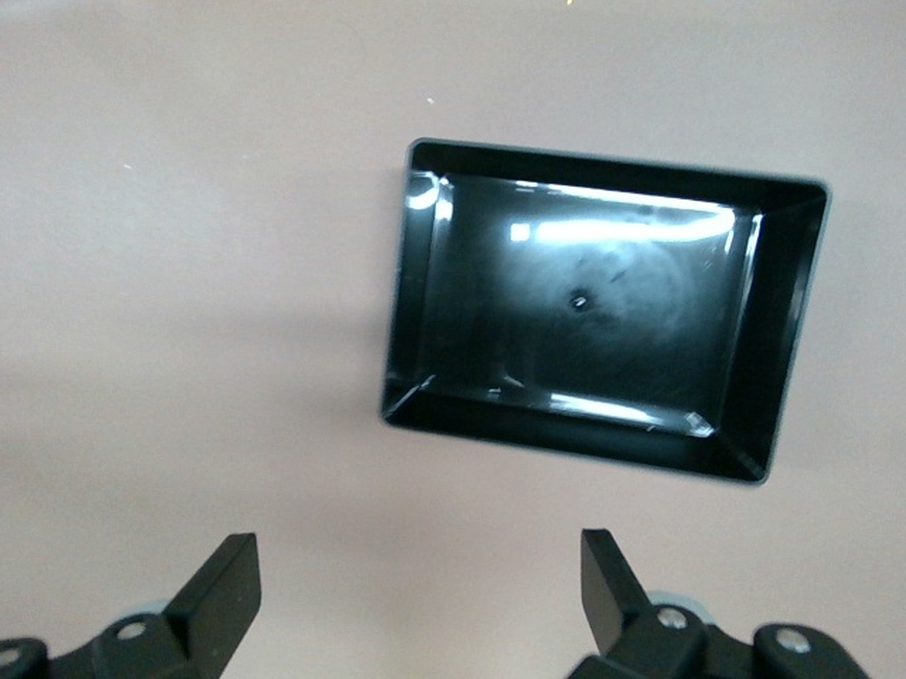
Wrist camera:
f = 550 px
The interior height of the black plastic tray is 0.074 m.
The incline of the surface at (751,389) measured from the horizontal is 82°.
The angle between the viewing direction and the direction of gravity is 12°.
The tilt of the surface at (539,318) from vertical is 90°.
